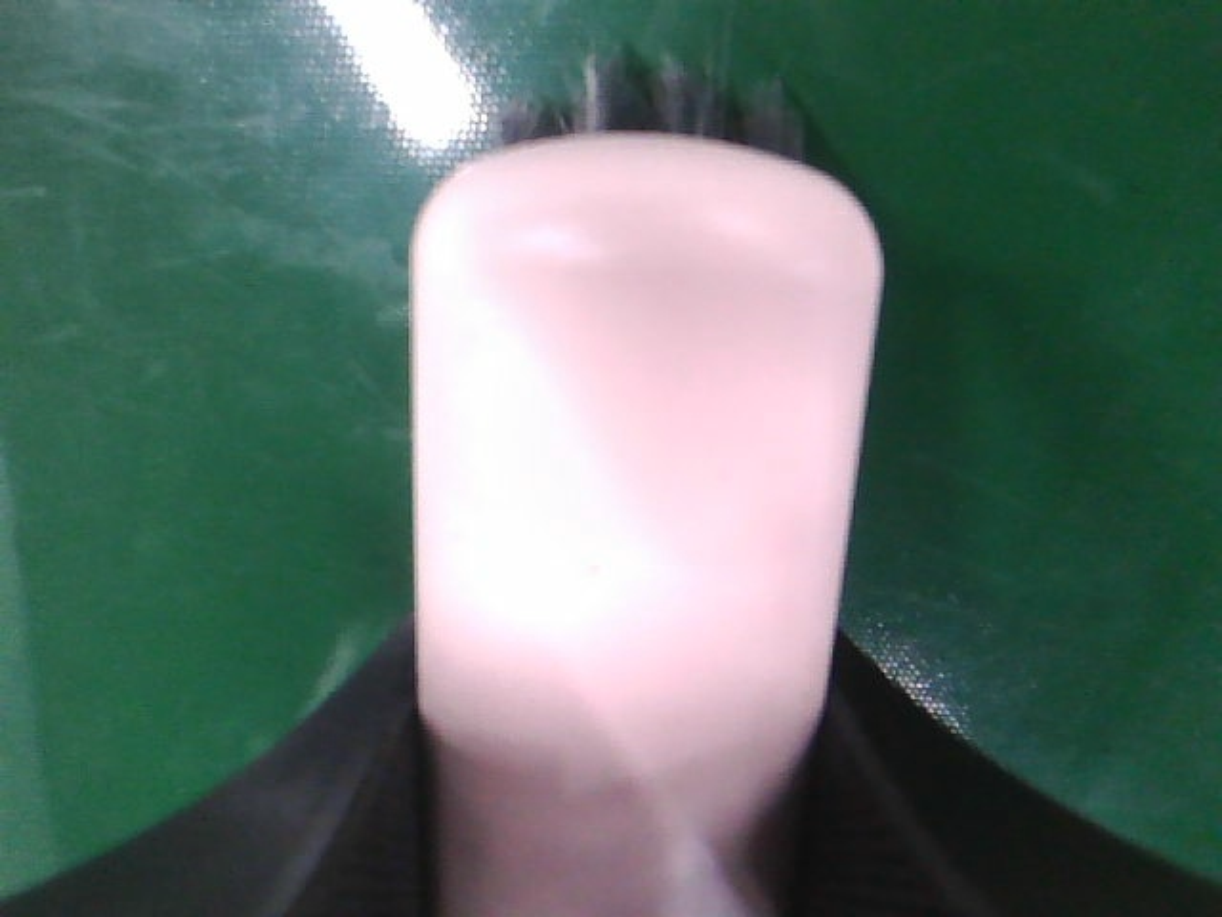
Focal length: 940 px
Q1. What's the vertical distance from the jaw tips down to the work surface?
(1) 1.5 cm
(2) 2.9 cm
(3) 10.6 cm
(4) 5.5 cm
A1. (2) 2.9 cm

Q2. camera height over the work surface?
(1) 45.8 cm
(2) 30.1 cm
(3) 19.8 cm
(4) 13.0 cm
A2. (4) 13.0 cm

